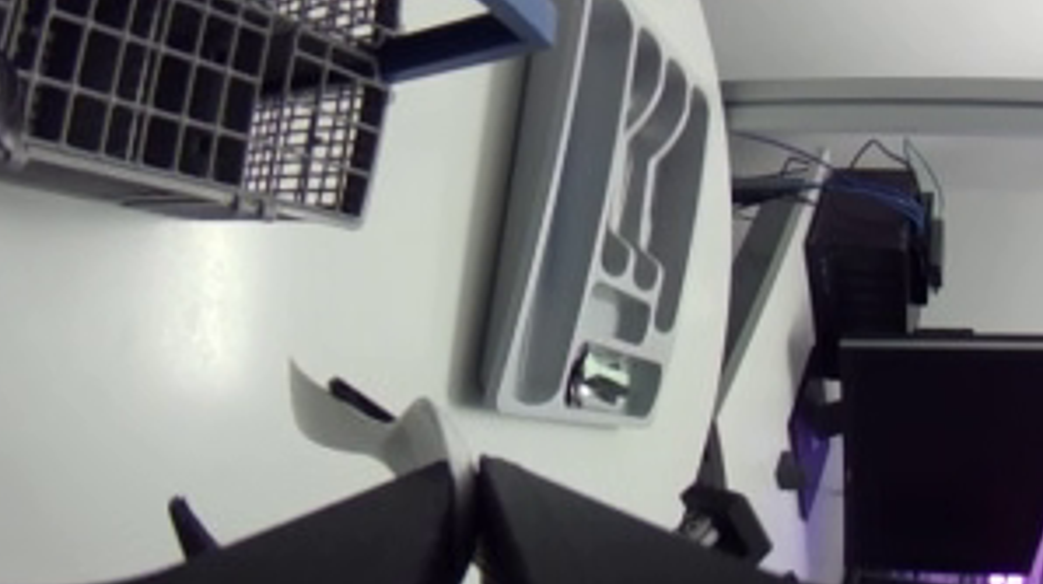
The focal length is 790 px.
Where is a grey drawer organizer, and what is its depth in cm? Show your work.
Position in the image: (617, 110)
Endpoints: (564, 418), (634, 14)
Size in the image = sqrt((634 - 564)^2 + (418 - 14)^2) = 410 px
True size ≈ 35.4 cm
Distance = focal length * true size / size in the image = 790 * 35.4 / 410 = 68.2 cm
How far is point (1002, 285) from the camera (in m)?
1.863
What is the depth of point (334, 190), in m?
0.329
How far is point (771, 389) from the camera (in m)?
1.267
